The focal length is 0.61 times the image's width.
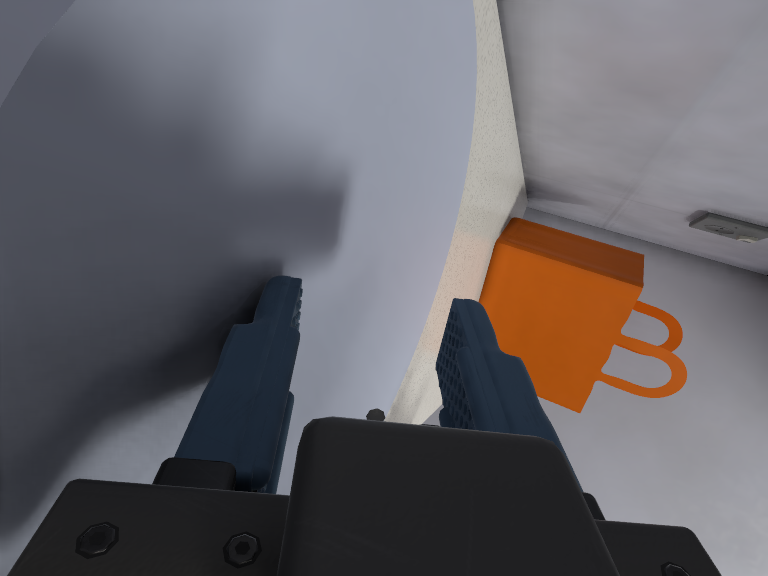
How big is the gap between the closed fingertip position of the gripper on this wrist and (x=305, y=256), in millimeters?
33

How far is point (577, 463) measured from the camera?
1.033m

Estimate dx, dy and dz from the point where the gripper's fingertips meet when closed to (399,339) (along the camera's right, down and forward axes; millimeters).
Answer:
(14, 23, 163)

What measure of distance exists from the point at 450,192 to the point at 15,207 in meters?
0.263

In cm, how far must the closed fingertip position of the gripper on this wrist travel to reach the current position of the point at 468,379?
4.7

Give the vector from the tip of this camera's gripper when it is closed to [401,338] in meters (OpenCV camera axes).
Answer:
(0.016, 0.023, 0.167)

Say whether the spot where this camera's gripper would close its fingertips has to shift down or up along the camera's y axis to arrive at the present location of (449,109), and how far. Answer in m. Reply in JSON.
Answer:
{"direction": "up", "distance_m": 0.106}

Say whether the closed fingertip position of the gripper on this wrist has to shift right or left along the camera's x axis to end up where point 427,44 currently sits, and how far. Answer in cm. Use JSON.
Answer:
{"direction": "right", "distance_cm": 2.2}

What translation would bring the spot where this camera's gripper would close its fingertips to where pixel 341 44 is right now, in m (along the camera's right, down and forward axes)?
(-0.009, -0.083, -0.018)

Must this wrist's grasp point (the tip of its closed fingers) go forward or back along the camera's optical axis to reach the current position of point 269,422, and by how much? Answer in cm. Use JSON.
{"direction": "back", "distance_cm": 6.3}

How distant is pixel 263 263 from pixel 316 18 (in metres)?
0.068

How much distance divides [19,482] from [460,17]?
0.233 m

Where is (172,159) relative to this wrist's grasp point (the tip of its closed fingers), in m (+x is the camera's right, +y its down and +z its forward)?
(-0.040, -0.038, -0.059)

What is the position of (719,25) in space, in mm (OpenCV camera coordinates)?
(204, -159, 289)

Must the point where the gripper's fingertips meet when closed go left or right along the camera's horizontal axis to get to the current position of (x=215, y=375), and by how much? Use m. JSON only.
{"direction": "left", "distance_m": 0.033}

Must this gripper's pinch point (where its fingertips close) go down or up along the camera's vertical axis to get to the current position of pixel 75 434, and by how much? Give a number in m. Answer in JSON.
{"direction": "down", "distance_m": 0.019}

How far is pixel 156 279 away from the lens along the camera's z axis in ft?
0.347

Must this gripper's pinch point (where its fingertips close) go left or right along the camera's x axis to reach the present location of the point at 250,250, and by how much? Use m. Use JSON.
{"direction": "left", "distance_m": 0.034}

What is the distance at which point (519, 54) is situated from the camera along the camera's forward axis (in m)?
0.407

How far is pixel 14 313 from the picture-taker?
0.080 meters
